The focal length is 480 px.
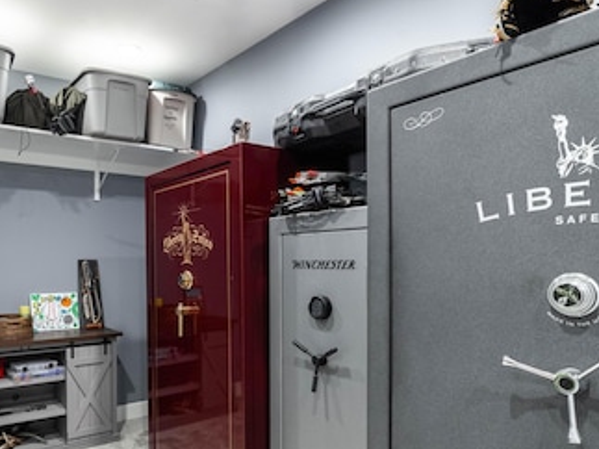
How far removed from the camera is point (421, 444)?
4.20 feet

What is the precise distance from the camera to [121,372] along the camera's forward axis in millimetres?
3632

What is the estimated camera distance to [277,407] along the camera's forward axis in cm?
215

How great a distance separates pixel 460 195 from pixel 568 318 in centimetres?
35

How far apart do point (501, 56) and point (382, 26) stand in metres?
1.49

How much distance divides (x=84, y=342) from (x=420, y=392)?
2568mm

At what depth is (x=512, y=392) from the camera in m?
1.16

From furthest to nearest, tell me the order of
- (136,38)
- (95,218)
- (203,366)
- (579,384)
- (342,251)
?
(95,218)
(136,38)
(203,366)
(342,251)
(579,384)

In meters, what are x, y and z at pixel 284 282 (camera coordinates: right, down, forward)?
(-0.09, 0.27, 2.16)

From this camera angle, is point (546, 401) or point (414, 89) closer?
point (546, 401)

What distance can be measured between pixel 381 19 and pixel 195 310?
172 centimetres

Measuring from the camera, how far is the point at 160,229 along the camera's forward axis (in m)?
2.75

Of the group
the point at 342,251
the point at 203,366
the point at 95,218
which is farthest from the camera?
the point at 95,218

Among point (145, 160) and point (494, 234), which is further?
point (145, 160)

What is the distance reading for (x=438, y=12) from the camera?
2406mm

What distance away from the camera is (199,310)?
7.91 feet

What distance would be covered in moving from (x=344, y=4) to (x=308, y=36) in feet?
0.88

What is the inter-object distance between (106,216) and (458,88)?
120 inches

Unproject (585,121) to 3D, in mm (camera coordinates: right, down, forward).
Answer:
(536, -193, 1116)

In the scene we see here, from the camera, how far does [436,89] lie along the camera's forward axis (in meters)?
1.33

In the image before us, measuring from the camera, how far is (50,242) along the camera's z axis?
11.0ft

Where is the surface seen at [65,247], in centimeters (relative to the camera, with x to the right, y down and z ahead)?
(-182, 18, 342)

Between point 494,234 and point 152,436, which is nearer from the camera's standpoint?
point 494,234
